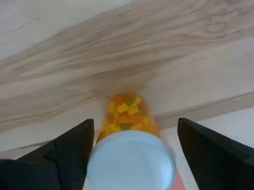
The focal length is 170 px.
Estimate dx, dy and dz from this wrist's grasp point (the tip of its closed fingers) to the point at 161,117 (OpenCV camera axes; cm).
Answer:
(2.3, -0.1, 3.4)

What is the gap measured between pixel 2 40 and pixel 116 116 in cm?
9.6

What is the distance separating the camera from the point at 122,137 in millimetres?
75

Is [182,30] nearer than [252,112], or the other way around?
[182,30]

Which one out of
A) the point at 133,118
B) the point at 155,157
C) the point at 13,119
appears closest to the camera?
the point at 155,157

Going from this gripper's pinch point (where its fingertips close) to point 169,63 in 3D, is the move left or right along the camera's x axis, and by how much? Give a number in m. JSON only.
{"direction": "right", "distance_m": 0.025}

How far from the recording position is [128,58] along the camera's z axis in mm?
125

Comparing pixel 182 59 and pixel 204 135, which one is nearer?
pixel 204 135

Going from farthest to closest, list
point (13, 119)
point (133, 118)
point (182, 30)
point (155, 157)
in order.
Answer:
point (13, 119)
point (182, 30)
point (133, 118)
point (155, 157)

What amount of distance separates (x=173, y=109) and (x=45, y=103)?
0.342 feet

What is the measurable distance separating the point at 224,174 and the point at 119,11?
4.20 inches

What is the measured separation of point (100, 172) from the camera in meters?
0.076

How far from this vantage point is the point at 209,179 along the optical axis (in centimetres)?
7.6

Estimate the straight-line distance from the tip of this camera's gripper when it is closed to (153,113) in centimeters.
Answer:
3.7

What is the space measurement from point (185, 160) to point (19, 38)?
0.561 ft

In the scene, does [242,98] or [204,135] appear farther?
[242,98]

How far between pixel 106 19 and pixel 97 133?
9.1 cm

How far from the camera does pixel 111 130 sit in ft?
0.300

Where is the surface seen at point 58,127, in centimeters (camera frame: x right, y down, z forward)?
(-5.9, 2.8, 14.4)

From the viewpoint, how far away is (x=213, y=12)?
0.116m

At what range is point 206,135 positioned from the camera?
0.079 m

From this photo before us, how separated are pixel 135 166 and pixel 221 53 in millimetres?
103

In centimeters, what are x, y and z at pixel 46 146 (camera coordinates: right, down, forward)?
(-3.3, 2.1, 6.8)

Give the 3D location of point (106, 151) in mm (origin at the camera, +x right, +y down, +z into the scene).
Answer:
(-9, 25, 75)

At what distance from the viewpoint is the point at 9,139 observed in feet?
0.481

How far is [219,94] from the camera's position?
138 mm

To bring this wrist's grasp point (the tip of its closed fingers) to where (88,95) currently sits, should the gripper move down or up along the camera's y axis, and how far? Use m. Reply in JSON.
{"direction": "up", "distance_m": 0.020}
